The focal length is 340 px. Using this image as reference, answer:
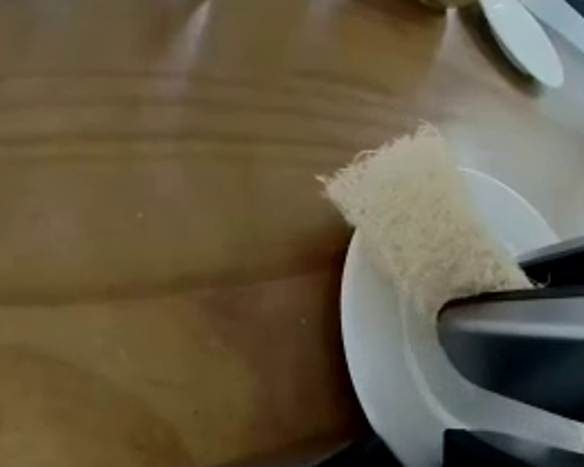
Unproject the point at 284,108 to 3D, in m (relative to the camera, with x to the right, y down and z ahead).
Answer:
(-0.005, -0.052, 0.145)

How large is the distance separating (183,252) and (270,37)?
0.378 ft

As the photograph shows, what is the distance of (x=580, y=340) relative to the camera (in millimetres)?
50

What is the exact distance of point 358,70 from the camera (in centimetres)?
17.2

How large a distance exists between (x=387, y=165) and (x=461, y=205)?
0.026 m

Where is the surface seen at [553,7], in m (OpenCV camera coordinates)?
(2.318, -2.364, 2.385)

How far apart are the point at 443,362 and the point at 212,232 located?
0.094m

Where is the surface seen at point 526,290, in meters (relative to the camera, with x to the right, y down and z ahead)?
(0.064, 0.015, 0.078)

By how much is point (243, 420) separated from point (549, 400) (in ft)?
0.277

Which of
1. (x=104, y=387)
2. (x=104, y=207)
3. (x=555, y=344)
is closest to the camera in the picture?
(x=555, y=344)

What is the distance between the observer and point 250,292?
4.32 inches

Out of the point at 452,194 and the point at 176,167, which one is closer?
the point at 452,194

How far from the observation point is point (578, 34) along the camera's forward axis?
2273 millimetres

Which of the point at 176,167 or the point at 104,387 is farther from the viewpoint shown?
the point at 176,167

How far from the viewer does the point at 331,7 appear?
189 mm

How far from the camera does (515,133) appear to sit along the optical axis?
204mm

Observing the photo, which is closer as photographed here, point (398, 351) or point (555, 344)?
point (555, 344)

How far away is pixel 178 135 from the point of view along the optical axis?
12.6cm

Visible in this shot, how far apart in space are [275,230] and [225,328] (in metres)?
0.037

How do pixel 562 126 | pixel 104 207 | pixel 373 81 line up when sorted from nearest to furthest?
pixel 104 207 → pixel 373 81 → pixel 562 126

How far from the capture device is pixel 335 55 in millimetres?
172

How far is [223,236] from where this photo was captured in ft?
0.378

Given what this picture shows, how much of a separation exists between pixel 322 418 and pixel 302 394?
10mm
